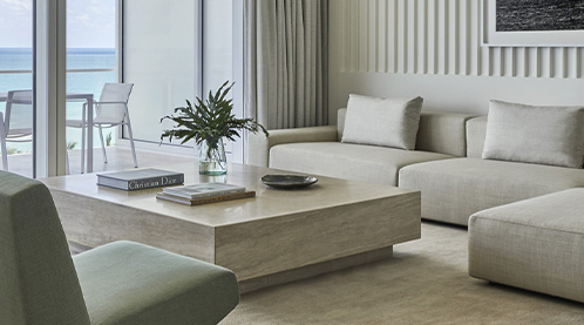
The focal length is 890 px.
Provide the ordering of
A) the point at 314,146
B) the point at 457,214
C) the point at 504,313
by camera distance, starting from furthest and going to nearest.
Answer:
the point at 314,146, the point at 457,214, the point at 504,313

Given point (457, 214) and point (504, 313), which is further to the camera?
point (457, 214)

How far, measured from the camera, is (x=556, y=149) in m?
5.15

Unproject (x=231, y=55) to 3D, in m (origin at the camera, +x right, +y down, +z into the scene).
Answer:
(-0.46, -0.81, 6.70)

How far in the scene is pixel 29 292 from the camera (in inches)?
82.7

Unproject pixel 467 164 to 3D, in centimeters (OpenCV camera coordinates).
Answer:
(102, 1, 526)

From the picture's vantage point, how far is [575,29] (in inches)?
217

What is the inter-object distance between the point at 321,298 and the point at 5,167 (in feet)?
8.80

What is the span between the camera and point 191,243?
3581mm

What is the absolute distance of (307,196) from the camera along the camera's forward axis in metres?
4.12

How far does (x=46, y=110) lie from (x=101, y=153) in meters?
0.54

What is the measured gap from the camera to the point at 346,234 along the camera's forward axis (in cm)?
397

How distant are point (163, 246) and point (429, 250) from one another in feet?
4.94

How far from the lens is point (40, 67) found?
5485mm

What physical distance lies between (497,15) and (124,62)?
2514mm

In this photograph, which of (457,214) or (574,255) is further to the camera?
(457,214)

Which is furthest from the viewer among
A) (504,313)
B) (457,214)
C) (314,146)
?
(314,146)

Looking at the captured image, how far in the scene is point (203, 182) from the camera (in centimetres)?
447

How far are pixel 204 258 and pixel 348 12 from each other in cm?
386

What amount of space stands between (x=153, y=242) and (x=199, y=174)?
85 centimetres

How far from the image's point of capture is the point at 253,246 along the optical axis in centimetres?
359

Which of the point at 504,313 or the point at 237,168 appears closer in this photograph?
the point at 504,313

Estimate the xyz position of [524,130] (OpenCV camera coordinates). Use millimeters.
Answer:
(1367, -187, 5298)
